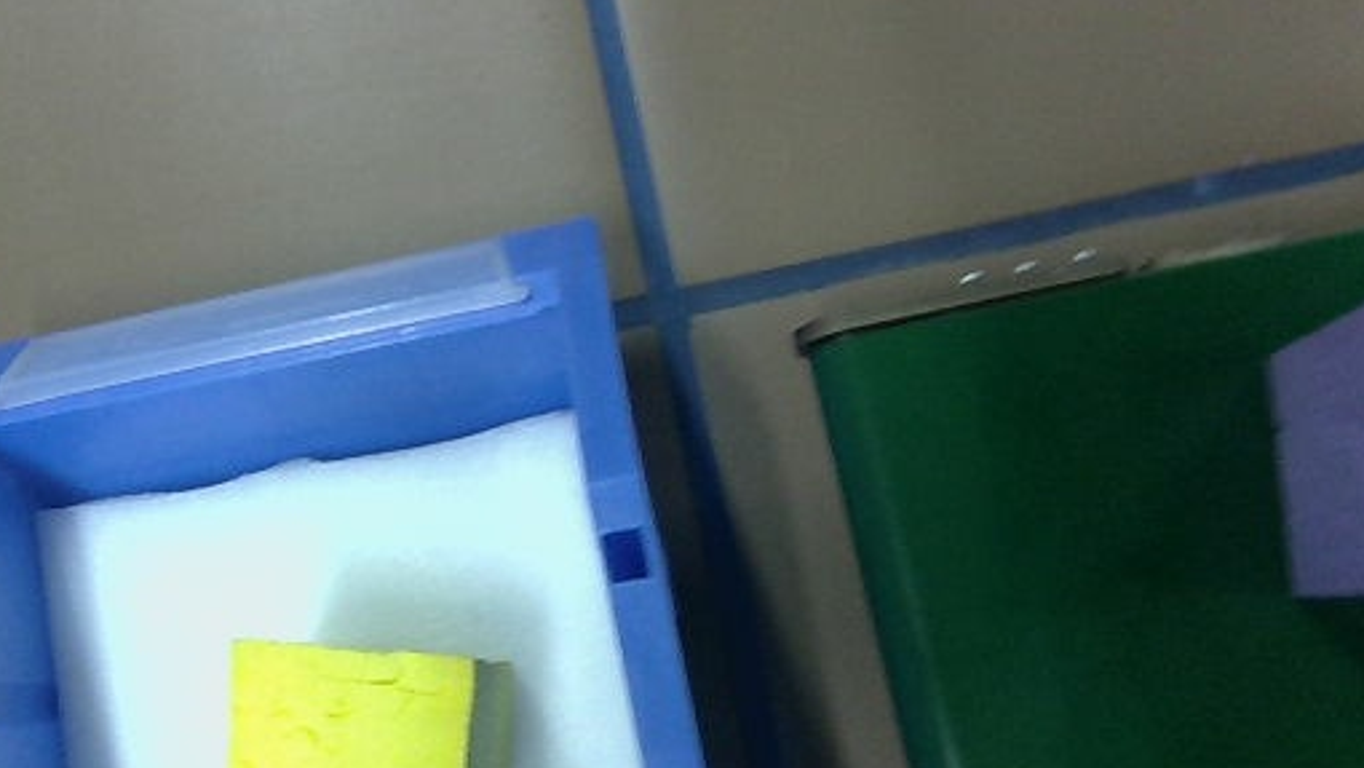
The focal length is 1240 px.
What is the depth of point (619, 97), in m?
0.38
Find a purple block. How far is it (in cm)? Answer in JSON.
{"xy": [1319, 375], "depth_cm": 29.7}
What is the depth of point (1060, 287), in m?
0.34
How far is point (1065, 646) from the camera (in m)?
0.32
